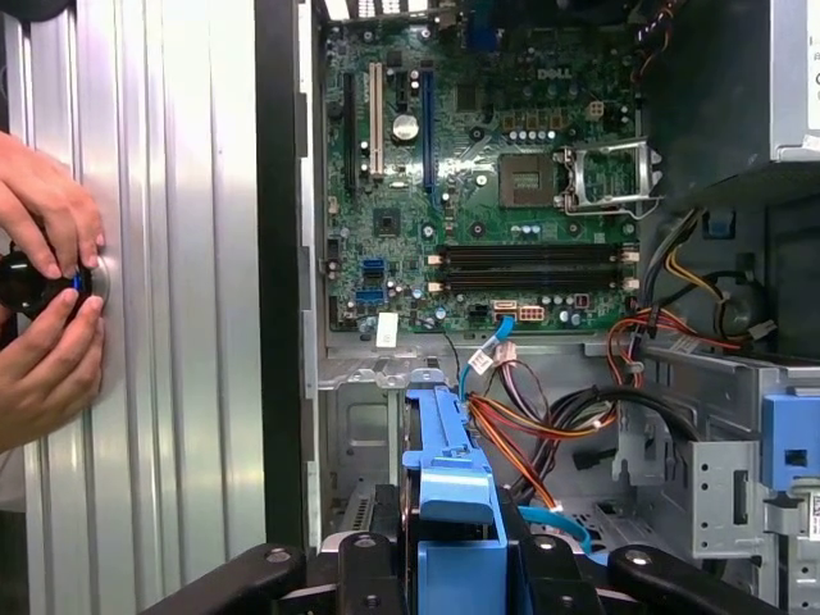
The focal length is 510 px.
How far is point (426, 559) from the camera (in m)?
0.115
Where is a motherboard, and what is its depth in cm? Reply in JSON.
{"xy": [454, 231], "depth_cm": 39.8}
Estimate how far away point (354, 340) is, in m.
0.407
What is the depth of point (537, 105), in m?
0.393
